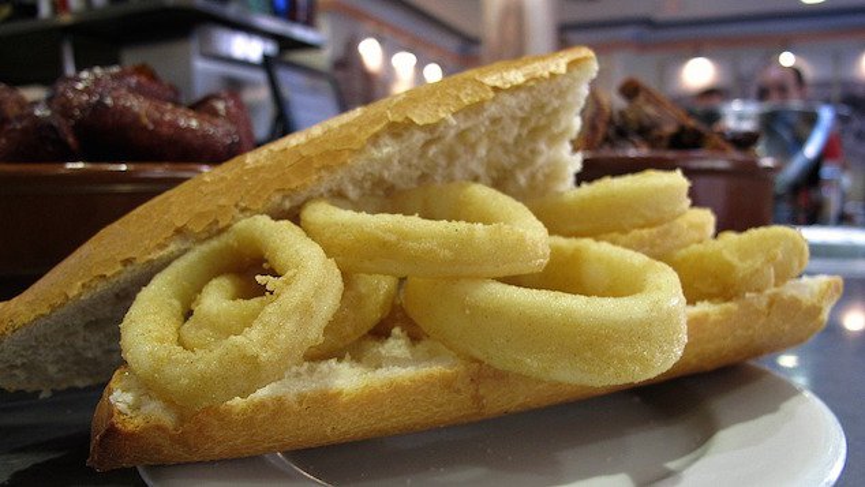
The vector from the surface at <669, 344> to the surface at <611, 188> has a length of 2 inches.
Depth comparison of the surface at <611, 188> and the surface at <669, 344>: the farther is the surface at <611, 188>.
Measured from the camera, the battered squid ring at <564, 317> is 10 inches away.
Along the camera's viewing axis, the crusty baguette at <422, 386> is 10 inches out.
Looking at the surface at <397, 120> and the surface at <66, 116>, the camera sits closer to the surface at <397, 120>.
